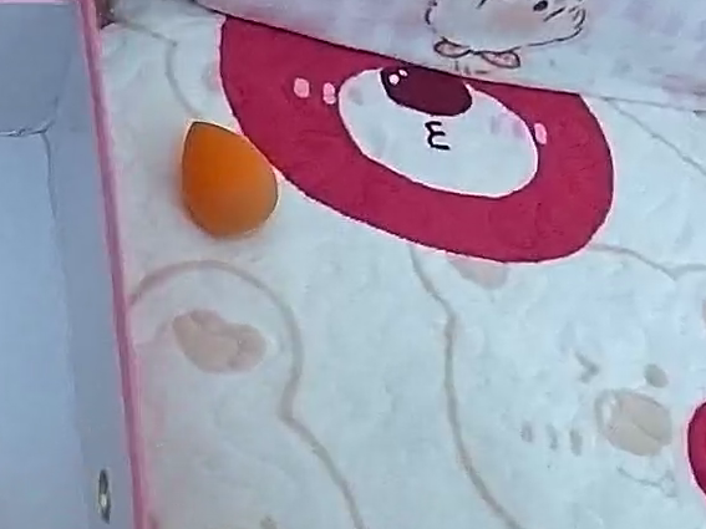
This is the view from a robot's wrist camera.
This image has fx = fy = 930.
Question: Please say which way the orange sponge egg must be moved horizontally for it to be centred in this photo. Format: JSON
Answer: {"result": "right"}

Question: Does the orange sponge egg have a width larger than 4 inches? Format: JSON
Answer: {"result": false}

